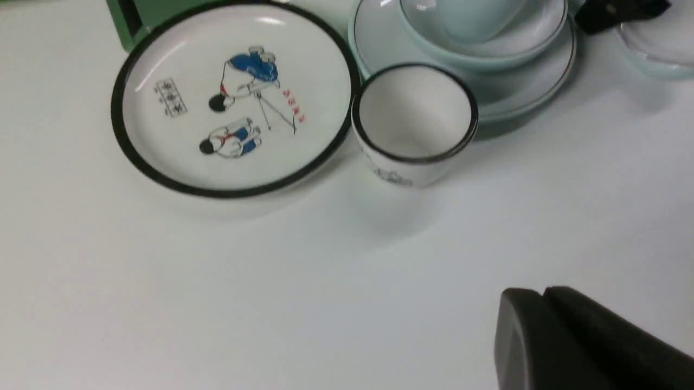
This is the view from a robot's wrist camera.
Input: Which is the more faraway one, point (65, 118) or point (203, 294)?
Output: Point (65, 118)
Input: Which is the more faraway one, point (448, 370) or point (121, 173)?
Output: Point (121, 173)
Input: How far back from the lens is point (329, 112), in m?
Output: 0.373 m
Input: So how far away from us is point (269, 125) in this picture, in m?
Output: 0.377 m
Input: how far is point (329, 112) from point (448, 370) in real life
Report lengths in m.
Output: 0.201 m
